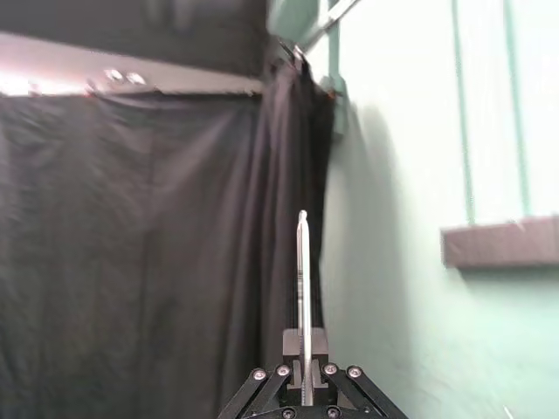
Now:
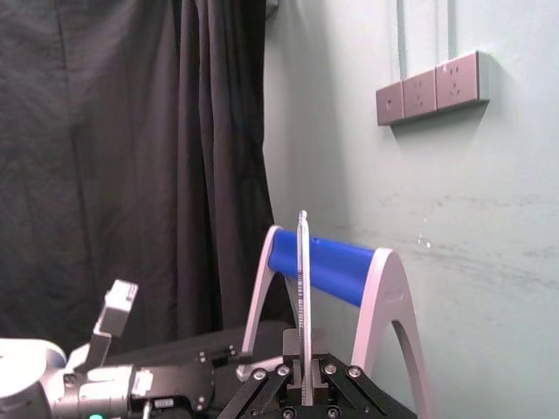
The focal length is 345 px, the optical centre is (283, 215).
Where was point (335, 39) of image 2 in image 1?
[399, 173]
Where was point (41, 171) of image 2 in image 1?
[113, 271]
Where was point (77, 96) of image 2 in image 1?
[156, 206]
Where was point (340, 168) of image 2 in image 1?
[400, 299]
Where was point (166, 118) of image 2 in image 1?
[231, 231]
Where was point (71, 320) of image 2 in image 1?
out of view
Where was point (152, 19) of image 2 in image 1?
[230, 144]
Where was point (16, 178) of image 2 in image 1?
[90, 275]
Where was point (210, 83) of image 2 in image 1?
[275, 205]
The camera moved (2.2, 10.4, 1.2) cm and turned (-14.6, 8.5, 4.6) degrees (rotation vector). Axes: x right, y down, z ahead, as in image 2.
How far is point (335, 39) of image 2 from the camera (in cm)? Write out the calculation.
Same point in image 1: (399, 173)
Lens distortion: small
Without the rotation = (399, 173) rotated by (14.6, -8.5, -4.6) degrees = (343, 75)
Shift in y = 75 - 39 = 36 px
Pixels from centre = 75 - 215 = -140 px
Depth = (focal length * move down - pixels from centre * move ahead) / shift = (345 * 10.4 - (-140) * 1.2) / 36 = (3588 - (-168)) / 36 = 3756 / 36 = 104.3 cm
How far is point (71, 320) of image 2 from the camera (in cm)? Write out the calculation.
Same point in image 1: out of view, so can't triangulate
Estimated depth: about 123.4 cm
